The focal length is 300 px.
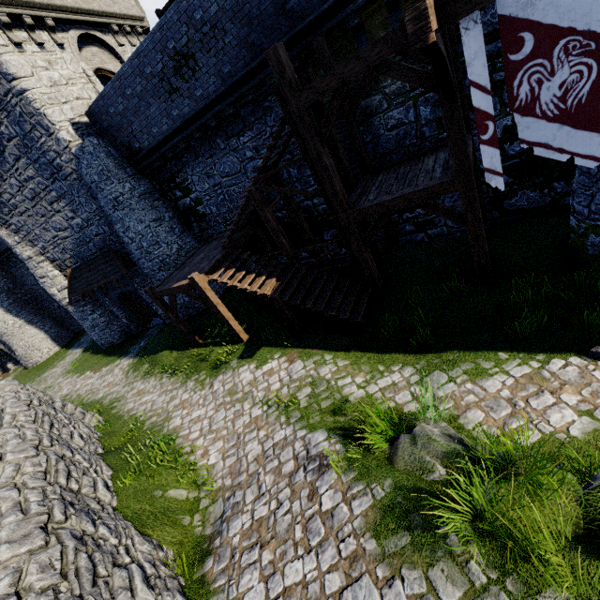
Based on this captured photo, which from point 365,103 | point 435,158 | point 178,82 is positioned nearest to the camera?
point 435,158

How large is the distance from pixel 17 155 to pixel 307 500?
18.6 m

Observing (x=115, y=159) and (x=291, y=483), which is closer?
(x=291, y=483)

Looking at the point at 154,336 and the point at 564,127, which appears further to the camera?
the point at 154,336

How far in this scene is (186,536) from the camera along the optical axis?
247 inches

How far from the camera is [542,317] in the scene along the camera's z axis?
6.51 metres

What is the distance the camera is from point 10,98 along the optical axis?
39.7ft

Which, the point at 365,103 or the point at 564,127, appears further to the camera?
the point at 365,103

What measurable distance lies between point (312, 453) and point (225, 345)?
7.09 meters

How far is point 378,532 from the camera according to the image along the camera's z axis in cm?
405

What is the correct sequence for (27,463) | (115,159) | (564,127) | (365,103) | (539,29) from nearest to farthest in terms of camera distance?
(539,29) → (564,127) → (27,463) → (365,103) → (115,159)

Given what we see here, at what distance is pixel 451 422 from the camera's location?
5.56 metres

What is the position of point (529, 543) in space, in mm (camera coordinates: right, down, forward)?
(2367, 2512, 3098)

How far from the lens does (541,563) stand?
2.78 meters

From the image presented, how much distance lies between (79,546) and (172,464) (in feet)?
12.1

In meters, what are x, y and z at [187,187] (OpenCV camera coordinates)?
(-5.50, -5.50, 14.60)

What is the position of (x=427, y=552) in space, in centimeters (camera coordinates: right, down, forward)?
(150, 299, 355)

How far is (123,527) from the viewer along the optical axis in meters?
5.50

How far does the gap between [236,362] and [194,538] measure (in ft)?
17.1

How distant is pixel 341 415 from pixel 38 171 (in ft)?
56.6

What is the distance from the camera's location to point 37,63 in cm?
1217

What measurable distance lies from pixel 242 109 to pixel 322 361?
379 inches

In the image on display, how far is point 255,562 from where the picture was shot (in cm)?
485
